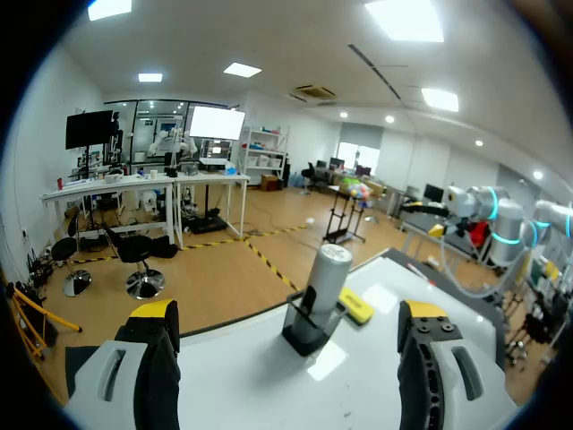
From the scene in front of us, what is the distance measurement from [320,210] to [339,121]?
11.226 feet

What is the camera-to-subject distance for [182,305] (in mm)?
1117

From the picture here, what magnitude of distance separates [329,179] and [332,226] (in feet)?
8.55

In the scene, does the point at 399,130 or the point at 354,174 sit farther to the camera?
the point at 354,174

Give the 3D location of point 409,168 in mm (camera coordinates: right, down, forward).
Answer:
(3101, -1383, 4136)

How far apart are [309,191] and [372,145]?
232.4 cm

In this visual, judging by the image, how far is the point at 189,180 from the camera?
1.51 m

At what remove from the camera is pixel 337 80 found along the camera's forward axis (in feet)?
8.64

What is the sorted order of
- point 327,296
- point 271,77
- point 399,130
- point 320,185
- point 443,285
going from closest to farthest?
point 327,296 → point 443,285 → point 271,77 → point 399,130 → point 320,185

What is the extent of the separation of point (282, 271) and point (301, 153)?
4471 mm

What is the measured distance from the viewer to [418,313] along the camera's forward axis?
7.6cm

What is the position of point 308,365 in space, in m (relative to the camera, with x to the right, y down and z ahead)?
(0.029, 0.245, 0.254)

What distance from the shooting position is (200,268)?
61.24 inches

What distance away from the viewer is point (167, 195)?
4.757 ft

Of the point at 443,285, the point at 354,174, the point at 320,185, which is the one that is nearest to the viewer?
the point at 443,285

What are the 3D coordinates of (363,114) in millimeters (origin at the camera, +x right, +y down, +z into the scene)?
(1832, -2705, 3974)

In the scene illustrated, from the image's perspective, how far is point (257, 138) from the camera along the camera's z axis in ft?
14.91

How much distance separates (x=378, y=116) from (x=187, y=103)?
519.2 cm

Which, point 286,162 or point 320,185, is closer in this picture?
point 286,162

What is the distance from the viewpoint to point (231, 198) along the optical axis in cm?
374.7

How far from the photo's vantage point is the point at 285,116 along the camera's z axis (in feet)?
15.36

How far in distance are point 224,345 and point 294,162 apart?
5.56 metres

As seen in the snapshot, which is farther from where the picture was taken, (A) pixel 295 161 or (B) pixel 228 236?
(A) pixel 295 161
